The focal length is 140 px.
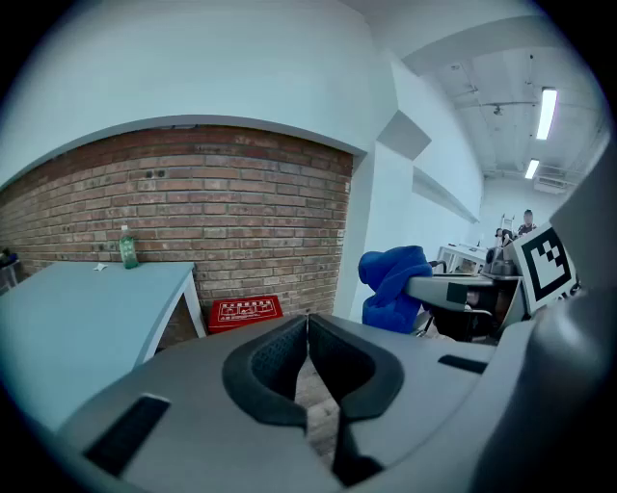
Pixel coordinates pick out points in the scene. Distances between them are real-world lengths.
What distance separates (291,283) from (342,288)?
0.387 meters

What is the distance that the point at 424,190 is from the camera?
4.291ft

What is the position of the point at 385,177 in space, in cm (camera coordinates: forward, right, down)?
(79.1, 46.6, -41.7)

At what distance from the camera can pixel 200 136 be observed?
0.515 meters

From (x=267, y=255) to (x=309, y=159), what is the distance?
2.016 feet

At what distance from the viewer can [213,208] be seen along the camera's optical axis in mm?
641

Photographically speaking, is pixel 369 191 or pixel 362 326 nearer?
pixel 362 326

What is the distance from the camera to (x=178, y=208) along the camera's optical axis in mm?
565

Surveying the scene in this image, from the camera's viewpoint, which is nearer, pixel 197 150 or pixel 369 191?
pixel 197 150

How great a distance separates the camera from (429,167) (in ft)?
3.333

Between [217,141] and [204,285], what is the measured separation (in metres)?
0.770

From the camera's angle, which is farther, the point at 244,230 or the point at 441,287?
the point at 244,230

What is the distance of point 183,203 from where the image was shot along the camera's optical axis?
571 millimetres

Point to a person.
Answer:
(526,223)

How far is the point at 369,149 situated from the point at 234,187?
79.5cm

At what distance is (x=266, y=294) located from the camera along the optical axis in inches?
34.52

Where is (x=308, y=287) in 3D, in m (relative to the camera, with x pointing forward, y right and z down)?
(0.994, -0.009, 0.295)

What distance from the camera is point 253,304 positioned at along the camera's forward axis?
73.0 cm
